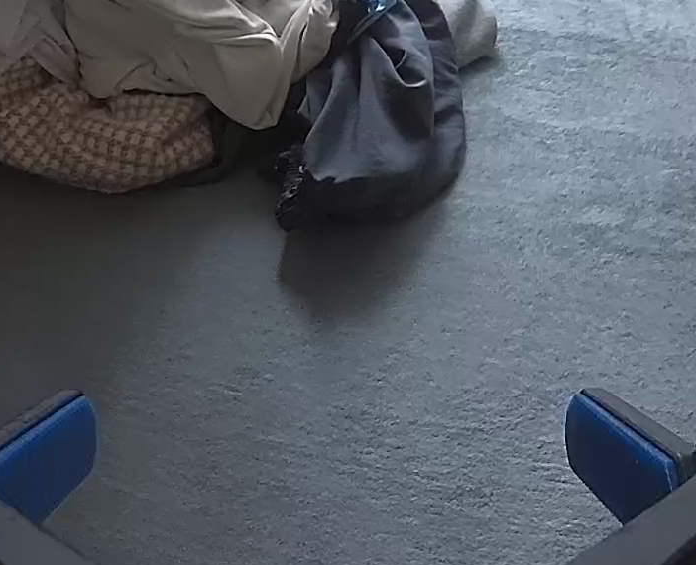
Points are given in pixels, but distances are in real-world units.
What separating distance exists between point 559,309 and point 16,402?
0.35 meters

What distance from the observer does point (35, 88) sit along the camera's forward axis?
1.835 feet

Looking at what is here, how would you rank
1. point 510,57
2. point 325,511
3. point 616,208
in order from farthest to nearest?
point 510,57 > point 616,208 > point 325,511

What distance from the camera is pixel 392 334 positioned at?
0.45 meters

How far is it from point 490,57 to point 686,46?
0.700ft

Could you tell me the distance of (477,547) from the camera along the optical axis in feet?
1.22

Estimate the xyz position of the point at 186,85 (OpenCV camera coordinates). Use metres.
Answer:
(-0.126, -0.153, 0.559)

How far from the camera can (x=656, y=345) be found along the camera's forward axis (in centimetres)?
44.5

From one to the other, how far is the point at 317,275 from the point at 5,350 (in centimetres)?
21.4

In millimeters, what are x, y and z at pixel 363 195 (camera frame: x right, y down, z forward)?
(10, -59, 503)

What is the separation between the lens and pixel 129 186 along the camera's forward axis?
53.9 cm

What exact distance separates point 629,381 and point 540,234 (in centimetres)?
12.8

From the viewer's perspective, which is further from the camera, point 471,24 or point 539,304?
point 471,24

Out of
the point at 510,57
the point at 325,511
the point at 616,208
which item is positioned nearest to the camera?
the point at 325,511

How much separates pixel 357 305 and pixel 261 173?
5.65 inches

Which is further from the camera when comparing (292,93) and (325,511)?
(292,93)

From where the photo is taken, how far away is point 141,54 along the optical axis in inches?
22.14

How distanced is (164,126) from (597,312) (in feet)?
1.10

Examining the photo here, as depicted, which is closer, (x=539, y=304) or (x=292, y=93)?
(x=539, y=304)

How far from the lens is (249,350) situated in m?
0.45

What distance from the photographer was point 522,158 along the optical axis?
1.844 ft

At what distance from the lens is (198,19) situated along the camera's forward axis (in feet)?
1.74

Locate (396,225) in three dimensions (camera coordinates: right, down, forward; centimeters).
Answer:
(3.3, -3.9, 51.4)
